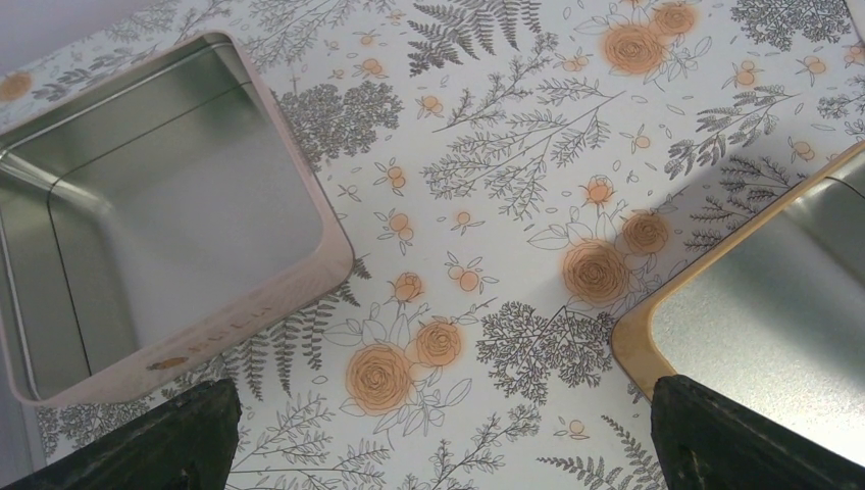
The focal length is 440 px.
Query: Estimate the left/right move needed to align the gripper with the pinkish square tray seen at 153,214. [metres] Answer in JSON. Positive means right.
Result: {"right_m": -0.211}
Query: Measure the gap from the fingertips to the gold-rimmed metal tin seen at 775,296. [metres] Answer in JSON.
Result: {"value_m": 0.251}
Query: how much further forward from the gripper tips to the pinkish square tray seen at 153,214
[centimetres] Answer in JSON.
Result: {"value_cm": 22.6}
